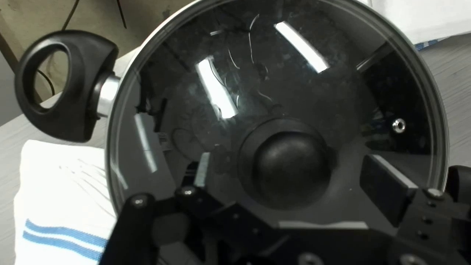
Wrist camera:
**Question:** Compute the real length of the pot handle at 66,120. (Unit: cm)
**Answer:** 7.7 centimeters, roughly.

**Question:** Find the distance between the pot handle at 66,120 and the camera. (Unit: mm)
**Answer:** It's roughly 198 millimeters from the lens.

